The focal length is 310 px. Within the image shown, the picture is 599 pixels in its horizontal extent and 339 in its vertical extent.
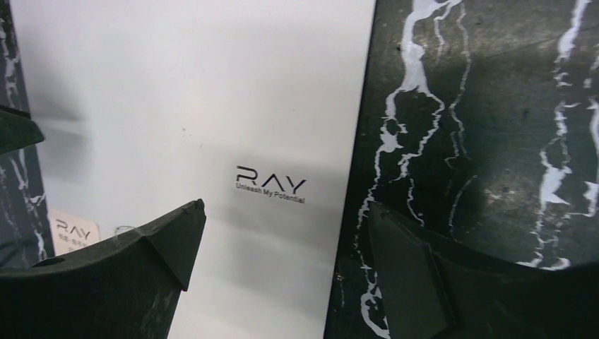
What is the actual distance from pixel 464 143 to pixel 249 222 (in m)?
0.121

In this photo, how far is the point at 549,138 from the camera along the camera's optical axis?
116 mm

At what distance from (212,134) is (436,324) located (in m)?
0.144

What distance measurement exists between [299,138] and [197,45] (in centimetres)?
7.7

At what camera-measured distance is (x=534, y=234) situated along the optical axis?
12.6 centimetres

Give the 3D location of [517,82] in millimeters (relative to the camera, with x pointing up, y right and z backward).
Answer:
(34, 83, -116)

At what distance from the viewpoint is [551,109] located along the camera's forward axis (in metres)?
0.114

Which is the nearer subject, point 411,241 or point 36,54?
point 411,241

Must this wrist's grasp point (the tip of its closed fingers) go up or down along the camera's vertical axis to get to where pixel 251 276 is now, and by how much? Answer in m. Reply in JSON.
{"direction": "down", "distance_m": 0.049}

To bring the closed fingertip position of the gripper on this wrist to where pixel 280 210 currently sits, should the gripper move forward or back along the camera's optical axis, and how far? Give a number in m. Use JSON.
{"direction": "forward", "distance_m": 0.023}

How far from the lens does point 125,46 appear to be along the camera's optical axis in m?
0.183

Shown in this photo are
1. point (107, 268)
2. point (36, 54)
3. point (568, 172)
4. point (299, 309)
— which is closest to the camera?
point (107, 268)

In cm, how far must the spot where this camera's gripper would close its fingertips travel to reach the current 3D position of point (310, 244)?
3.3

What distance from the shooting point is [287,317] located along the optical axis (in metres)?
0.191

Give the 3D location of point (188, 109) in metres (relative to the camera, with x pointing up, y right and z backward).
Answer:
(0.037, -0.065, -0.178)

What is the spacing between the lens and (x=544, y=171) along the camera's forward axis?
119mm

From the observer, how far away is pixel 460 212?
136 mm

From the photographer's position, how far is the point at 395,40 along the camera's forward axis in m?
0.128

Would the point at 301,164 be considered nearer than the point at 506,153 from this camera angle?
No

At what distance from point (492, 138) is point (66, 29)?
9.88 inches

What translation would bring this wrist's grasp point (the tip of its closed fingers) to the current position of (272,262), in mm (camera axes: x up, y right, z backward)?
(-36, -9, -35)

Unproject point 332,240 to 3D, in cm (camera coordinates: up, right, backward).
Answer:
(-3.6, 1.7, -16.4)

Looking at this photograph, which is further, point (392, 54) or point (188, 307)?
point (188, 307)

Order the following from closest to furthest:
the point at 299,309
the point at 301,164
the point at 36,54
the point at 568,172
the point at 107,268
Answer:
the point at 107,268
the point at 568,172
the point at 301,164
the point at 299,309
the point at 36,54

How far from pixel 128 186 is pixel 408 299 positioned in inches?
7.44

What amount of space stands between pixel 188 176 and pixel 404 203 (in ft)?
0.408

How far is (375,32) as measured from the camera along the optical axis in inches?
5.16
